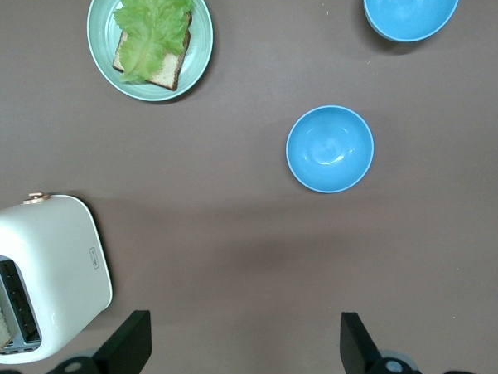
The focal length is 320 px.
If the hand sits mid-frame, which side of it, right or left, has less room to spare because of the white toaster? left
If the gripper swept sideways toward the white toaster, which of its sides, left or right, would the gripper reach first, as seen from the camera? right
